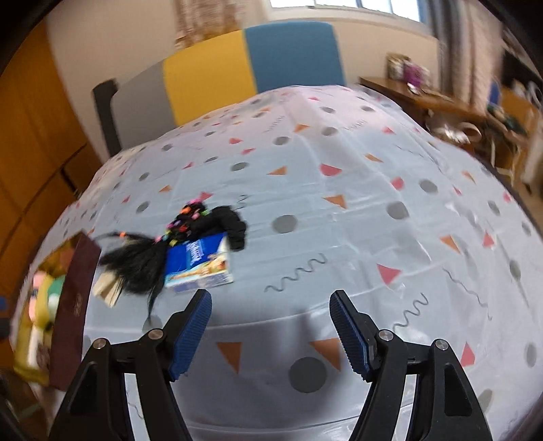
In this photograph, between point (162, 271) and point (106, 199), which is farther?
point (106, 199)

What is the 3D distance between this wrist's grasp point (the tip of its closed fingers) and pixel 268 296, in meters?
0.069

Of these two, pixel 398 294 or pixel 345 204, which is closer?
pixel 398 294

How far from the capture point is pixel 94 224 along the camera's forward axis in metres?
0.364

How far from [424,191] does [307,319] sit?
9.57 inches

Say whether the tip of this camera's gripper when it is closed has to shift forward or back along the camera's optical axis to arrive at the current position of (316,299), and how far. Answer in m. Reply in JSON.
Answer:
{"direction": "forward", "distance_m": 0.054}

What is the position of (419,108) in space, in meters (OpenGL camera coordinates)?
(0.540, 0.465, -0.498)

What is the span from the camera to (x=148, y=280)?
0.691 feet

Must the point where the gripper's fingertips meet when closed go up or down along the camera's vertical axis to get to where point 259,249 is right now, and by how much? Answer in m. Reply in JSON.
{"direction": "up", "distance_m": 0.022}

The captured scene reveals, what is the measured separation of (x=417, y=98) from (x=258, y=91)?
2.066 feet

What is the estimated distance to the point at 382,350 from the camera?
0.063 metres

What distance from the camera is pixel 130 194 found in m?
0.407

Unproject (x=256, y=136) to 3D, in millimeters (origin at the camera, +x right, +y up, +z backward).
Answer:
(-31, 219, -421)

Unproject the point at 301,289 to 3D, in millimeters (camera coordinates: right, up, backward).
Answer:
(30, -50, -193)

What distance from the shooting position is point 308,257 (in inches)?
8.40

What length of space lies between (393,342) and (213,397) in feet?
0.508

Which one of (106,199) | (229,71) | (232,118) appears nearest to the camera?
(106,199)

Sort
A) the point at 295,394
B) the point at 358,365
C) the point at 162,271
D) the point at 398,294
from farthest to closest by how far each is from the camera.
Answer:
the point at 162,271 > the point at 398,294 > the point at 295,394 > the point at 358,365

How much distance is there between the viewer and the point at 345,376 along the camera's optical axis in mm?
131

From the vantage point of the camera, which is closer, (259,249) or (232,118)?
(259,249)

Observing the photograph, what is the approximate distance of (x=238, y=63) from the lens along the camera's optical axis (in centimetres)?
61.8

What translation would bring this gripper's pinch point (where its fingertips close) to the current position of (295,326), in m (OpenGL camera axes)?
(0.021, -0.042, -0.041)

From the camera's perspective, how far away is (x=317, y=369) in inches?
5.56

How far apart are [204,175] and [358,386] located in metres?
0.387

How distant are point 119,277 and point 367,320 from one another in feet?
0.903

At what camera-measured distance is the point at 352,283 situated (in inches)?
7.27

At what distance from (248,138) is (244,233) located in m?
0.296
